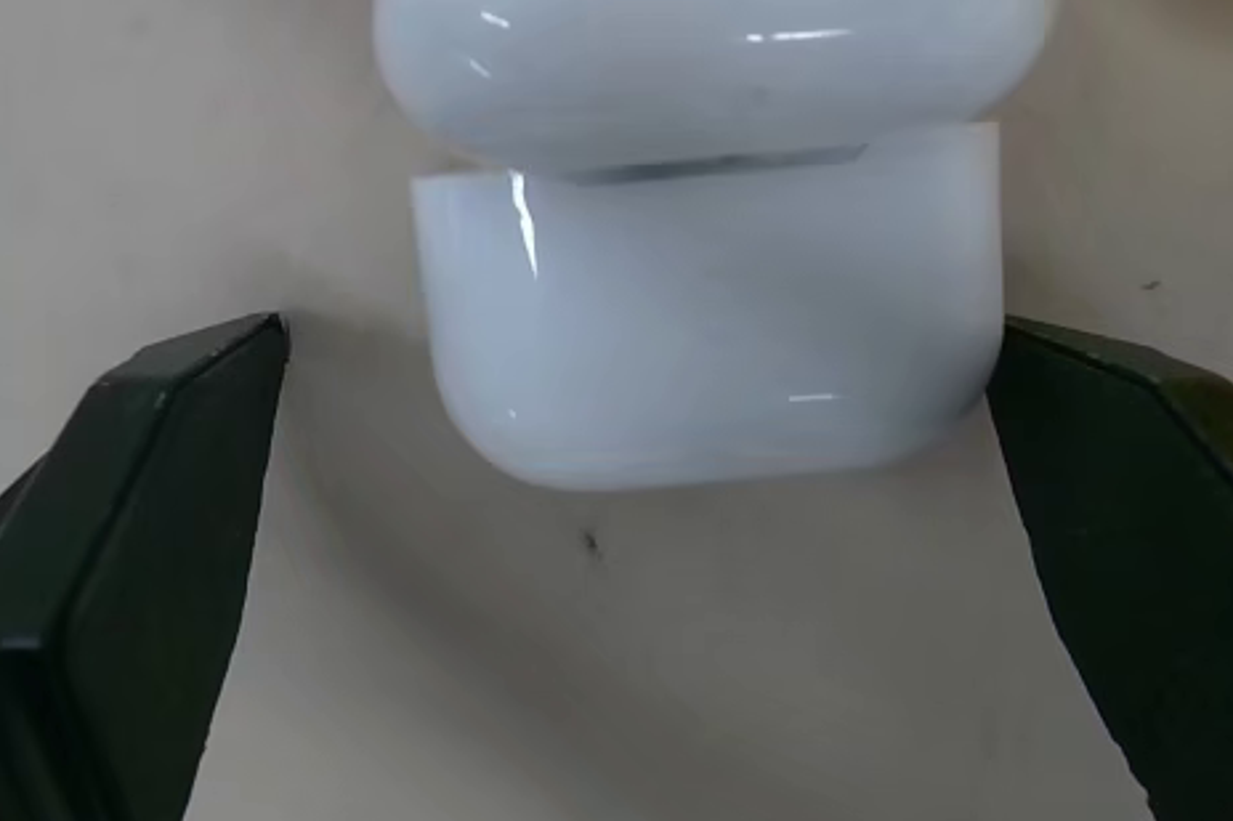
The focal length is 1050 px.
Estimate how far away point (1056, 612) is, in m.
0.081
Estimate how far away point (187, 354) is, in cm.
8.4
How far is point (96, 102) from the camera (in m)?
0.099
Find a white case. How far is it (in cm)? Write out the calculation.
Pixel: (708, 322)
Edges: (416, 206), (994, 145)
Apparent span = √((994 - 416)² + (206 - 145)²) = 581 px
Physical span ≈ 4.8 cm
Distance from the camera = focal length × physical span / apparent span = 1050 × 4.8 / 581 = 8.7 cm
